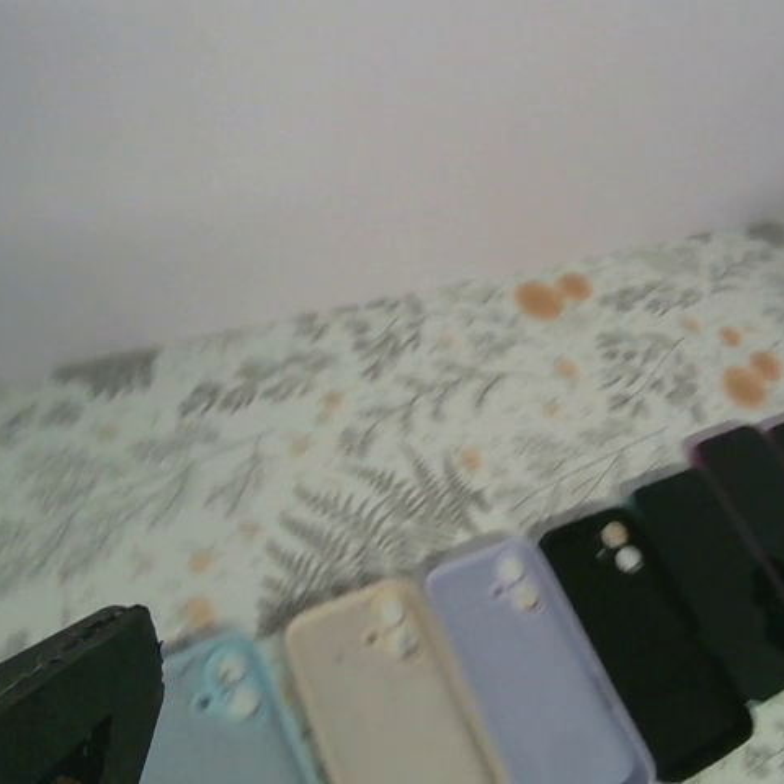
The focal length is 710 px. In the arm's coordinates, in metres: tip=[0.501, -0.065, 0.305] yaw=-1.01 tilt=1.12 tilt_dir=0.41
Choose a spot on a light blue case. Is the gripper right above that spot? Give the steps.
Light blue case: at (222, 742)
Going straight down, the gripper lands: below the picture
Gap right in the picture ≈ -0.048 m
Gap up in the picture ≈ 0.041 m
Picture right, in the arm's axes = (cos(yaw), sin(yaw)) = (cos(-1.01), sin(-1.01)) = (0.532, -0.847)
Picture up, in the arm's axes = (-sin(yaw), cos(yaw)) = (0.847, 0.532)
Move = gap right · picture right + gap up · picture up = -0.048 · (0.532, -0.847) + 0.041 · (0.847, 0.532) = (0.009, 0.062) m
New position = tip + move = (0.501, -0.065) + (0.009, 0.062) = (0.510, -0.003) m
Distance to move = √(0.009² + 0.062²) = 0.063 m
Lined up (within 0.02 m)? 0.063 ≥ 0.02, so no
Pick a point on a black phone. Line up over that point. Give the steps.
Black phone: at (747, 621)
Going straight down, the gripper lands: below the picture
Gap right in the picture ≈ 0.250 m
Gap up in the picture ≈ 0.124 m
Picture right, in the arm's axes = (cos(yaw), sin(yaw)) = (cos(-1.01), sin(-1.01)) = (0.532, -0.847)
Picture up, in the arm's axes = (-sin(yaw), cos(yaw)) = (0.847, 0.532)
Move = gap right · picture right + gap up · picture up = 0.250 · (0.532, -0.847) + 0.124 · (0.847, 0.532) = (0.238, -0.146) m
New position = tip + move = (0.501, -0.065) + (0.238, -0.146) = (0.739, -0.211) m
Distance to move = √(0.238² + (-0.146)²) = 0.279 m
Already lined up (within 0.02 m)? 0.279 ≥ 0.02, so no
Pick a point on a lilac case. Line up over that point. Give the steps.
Lilac case: at (559, 722)
Going straight down, the gripper lands: below the picture
Gap right in the picture ≈ 0.122 m
Gap up in the picture ≈ 0.058 m
Picture right, in the arm's axes = (cos(yaw), sin(yaw)) = (cos(-1.01), sin(-1.01)) = (0.532, -0.847)
Picture up, in the arm's axes = (-sin(yaw), cos(yaw)) = (0.847, 0.532)
Move = gap right · picture right + gap up · picture up = 0.122 · (0.532, -0.847) + 0.058 · (0.847, 0.532) = (0.114, -0.072) m
New position = tip + move = (0.501, -0.065) + (0.114, -0.072) = (0.615, -0.137) m
Distance to move = √(0.114² + (-0.072)²) = 0.135 m
Already lined up (within 0.02 m)? 0.135 ≥ 0.02, so no
